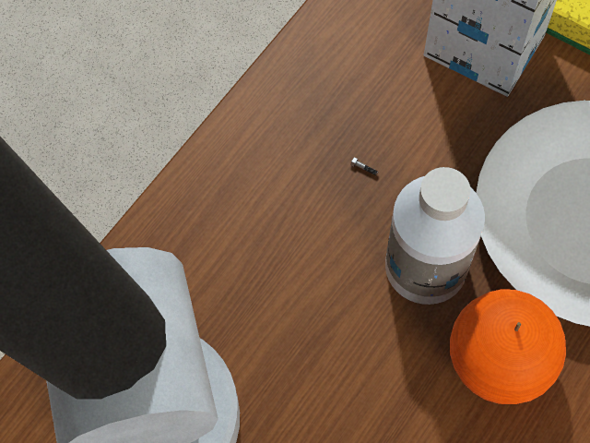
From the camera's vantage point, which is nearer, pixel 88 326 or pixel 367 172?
pixel 88 326

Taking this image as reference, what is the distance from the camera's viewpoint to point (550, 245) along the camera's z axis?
77.6 cm

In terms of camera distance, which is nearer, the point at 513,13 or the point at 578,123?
the point at 513,13

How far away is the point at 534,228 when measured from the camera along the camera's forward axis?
782 mm

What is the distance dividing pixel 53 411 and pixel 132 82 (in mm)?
1111

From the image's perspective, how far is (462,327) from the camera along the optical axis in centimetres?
70.1

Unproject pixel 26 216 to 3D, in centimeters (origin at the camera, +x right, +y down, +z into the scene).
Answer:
(-9.9, -0.2, 40.3)

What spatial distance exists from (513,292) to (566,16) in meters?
0.240

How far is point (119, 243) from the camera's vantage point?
786 millimetres

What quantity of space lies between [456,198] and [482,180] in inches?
4.82

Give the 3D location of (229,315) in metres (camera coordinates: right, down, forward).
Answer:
(-0.046, 0.065, 0.762)

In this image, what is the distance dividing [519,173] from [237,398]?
0.855 ft

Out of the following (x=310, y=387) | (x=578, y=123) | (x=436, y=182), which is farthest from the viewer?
(x=578, y=123)

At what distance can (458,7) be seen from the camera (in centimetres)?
77.2

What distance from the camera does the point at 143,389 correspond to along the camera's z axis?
0.555 meters

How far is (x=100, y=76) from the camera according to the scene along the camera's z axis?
1643 millimetres

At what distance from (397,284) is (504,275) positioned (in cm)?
7.3

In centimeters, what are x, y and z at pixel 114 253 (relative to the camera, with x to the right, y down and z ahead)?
(-9.6, 1.7, 58.6)

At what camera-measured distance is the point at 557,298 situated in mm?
747

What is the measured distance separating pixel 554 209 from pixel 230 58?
0.940 m

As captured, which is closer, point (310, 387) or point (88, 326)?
point (88, 326)

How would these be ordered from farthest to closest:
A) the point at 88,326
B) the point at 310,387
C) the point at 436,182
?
the point at 310,387 > the point at 436,182 > the point at 88,326

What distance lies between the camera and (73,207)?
155.4cm
